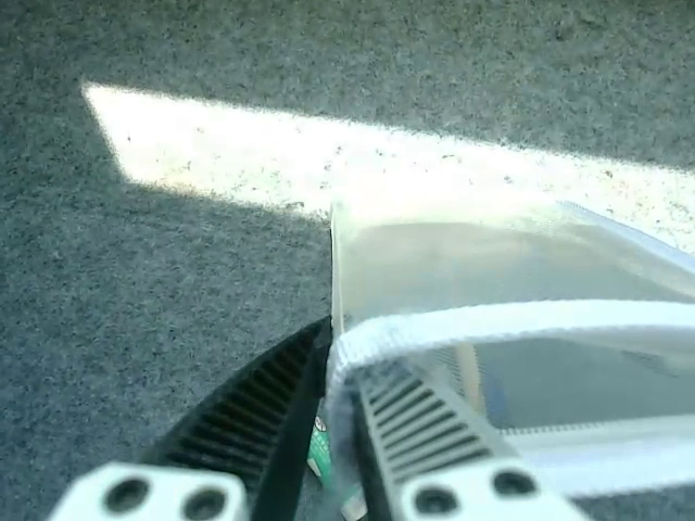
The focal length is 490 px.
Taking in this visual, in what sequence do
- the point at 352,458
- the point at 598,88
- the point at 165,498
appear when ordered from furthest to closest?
1. the point at 598,88
2. the point at 352,458
3. the point at 165,498

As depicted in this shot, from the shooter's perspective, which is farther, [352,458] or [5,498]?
[5,498]

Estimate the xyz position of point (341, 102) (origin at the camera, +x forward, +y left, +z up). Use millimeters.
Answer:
(309, 4, 98)

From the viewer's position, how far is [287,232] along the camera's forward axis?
0.297 meters

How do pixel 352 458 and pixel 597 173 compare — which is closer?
pixel 352 458

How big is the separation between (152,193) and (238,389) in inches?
8.96

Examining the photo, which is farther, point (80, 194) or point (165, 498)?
point (80, 194)

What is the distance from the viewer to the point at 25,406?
0.921 ft

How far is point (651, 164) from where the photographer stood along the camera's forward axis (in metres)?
0.309

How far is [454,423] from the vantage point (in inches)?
3.53

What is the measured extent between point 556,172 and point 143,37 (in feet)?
0.893

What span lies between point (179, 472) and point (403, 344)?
5.0cm

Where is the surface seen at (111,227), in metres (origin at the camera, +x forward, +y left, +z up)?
(0.295, 0.141, 0.019)

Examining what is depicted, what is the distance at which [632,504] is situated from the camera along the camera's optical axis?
28.1 cm

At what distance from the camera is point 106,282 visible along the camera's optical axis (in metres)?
0.290

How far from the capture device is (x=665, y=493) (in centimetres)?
28.4

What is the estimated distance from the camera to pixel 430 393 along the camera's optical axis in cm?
9.8

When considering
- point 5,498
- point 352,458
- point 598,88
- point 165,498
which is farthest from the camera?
point 598,88

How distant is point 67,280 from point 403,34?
0.840ft

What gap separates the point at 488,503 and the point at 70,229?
295mm

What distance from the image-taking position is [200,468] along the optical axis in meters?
0.082

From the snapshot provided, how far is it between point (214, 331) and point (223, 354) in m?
0.014

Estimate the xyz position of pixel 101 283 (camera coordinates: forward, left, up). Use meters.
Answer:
(0.290, 0.145, -0.015)
